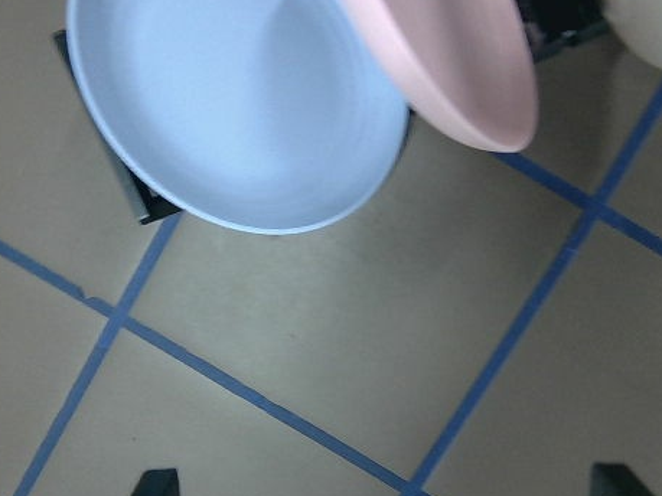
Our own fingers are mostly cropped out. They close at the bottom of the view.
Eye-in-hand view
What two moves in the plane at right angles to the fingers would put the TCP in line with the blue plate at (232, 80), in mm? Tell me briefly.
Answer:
Shift 72 mm to the left and 126 mm up.
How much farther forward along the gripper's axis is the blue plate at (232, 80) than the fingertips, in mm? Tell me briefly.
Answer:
259 mm from the fingertips.
